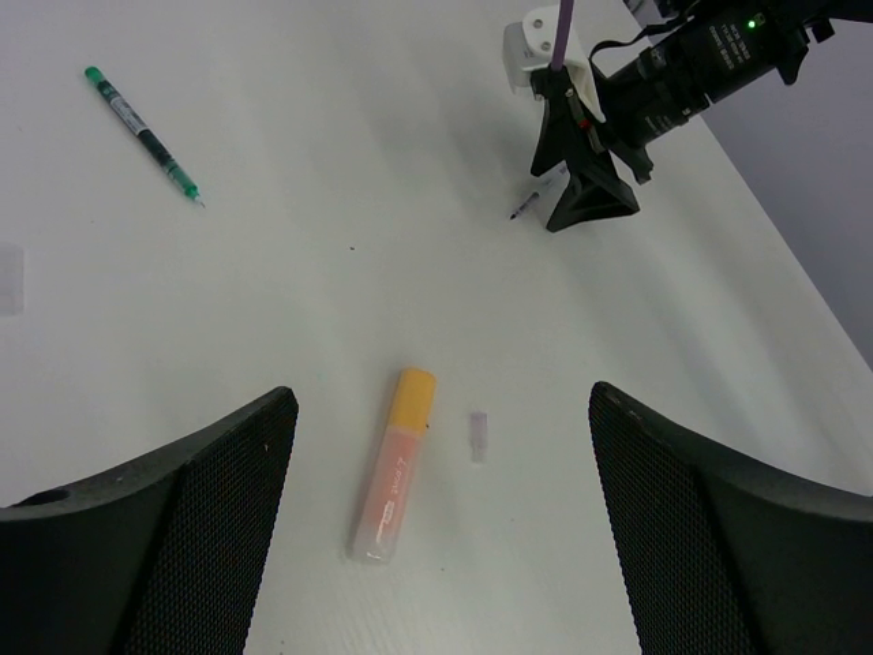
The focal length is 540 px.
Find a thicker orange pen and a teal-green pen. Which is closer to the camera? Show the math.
Thicker orange pen: at (386, 485), depth ≈ 30.5 cm
Teal-green pen: at (142, 133), depth ≈ 34.7 cm
Comparison: 30.5 < 34.7
Closer to the camera: thicker orange pen
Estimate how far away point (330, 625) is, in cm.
27.4
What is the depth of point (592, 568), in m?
0.351
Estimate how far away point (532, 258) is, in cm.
45.6
